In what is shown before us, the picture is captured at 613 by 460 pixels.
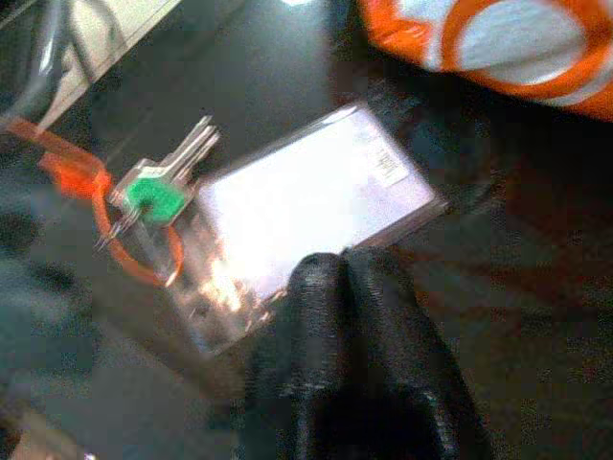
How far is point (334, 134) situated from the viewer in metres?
0.196

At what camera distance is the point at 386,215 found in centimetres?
17.3

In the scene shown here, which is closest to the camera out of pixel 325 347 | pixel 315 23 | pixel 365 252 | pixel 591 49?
pixel 325 347

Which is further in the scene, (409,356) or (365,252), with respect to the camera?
(365,252)

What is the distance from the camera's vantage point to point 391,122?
7.76 inches

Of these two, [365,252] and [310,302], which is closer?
[310,302]

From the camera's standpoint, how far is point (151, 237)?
17.3 cm

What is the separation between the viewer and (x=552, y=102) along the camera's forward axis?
15.6cm

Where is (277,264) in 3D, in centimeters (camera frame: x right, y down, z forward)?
(-1.2, 1.7, 16.5)

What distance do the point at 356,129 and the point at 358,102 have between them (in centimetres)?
1.9

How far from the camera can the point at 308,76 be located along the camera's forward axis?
217 millimetres

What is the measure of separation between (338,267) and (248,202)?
0.100 m

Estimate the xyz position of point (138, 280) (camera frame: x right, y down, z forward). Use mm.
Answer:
(-73, 24, 170)

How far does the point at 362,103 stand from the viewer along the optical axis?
0.205 m

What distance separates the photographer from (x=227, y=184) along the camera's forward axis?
0.602 ft

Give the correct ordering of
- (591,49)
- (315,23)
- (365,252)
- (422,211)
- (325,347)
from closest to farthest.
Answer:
(325,347) < (365,252) < (591,49) < (422,211) < (315,23)

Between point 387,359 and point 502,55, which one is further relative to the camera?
point 502,55

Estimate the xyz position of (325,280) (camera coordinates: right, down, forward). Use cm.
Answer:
(0.4, 1.1, 7.9)

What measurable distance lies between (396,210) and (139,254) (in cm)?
11.6

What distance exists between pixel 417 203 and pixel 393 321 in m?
0.116

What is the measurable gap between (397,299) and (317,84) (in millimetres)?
167

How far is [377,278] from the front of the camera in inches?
3.16

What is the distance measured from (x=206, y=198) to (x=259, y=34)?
11.9cm
